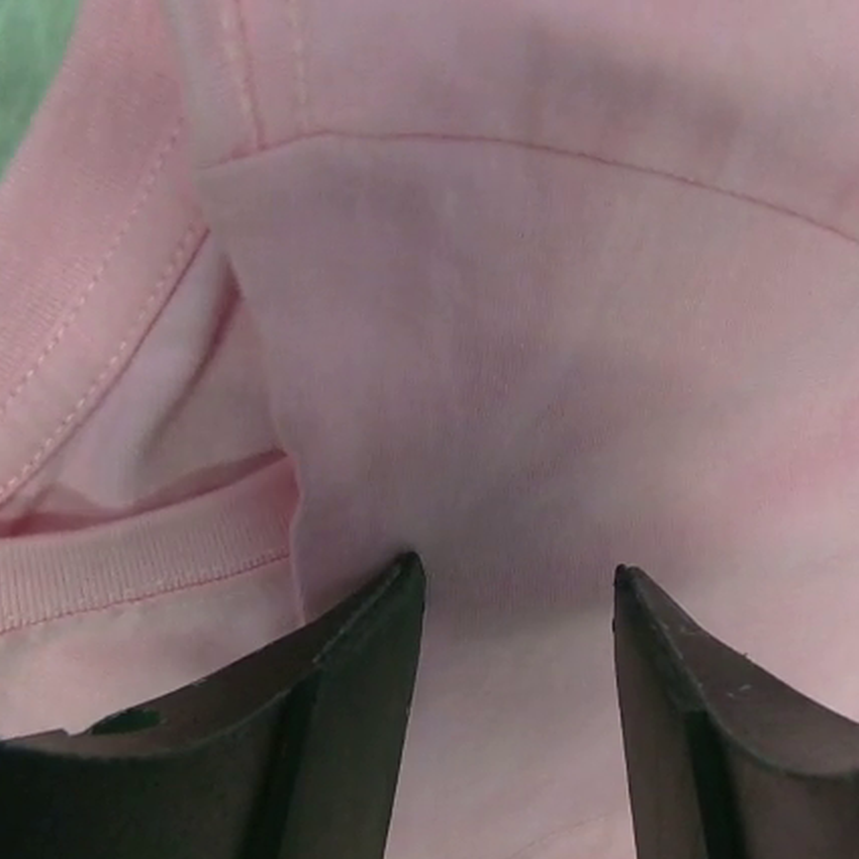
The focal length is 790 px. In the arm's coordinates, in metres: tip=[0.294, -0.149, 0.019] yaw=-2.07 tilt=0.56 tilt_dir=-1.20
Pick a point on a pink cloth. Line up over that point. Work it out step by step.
Pink cloth: at (779, 304)
Going straight down, the gripper lands at: (499, 558)
Gap right in the picture ~ 0.055 m
Gap up in the picture ~ 0.047 m
Picture right, in the arm's axes = (cos(yaw), sin(yaw)) = (cos(-2.07), sin(-2.07)) = (-0.479, -0.878)
Picture up, in the arm's axes = (-sin(yaw), cos(yaw)) = (0.878, -0.479)
Move = gap right * picture right + gap up * picture up = 0.055 * (-0.479, -0.878) + 0.047 * (0.878, -0.479) = (0.015, -0.071) m
Goal = tip + move = (0.294, -0.149) + (0.015, -0.071) = (0.309, -0.220) m
Distance to move = sqrt(0.015**2 + (-0.071)**2) = 0.073 m
Already lined up (within 0.02 m)? 0.073 >= 0.02, so no
